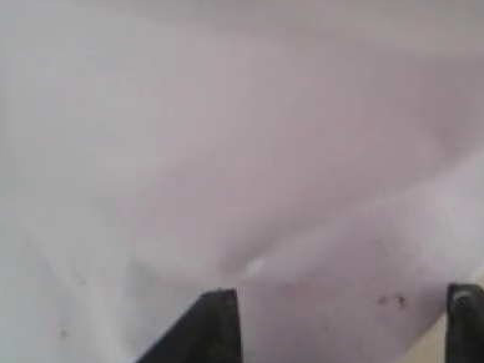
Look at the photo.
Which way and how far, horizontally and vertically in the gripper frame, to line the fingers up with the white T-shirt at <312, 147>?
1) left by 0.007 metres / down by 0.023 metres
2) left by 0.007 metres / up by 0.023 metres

2

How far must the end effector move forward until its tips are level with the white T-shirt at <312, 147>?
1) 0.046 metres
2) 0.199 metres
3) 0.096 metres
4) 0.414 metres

1

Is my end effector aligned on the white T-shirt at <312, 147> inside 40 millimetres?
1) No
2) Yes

2

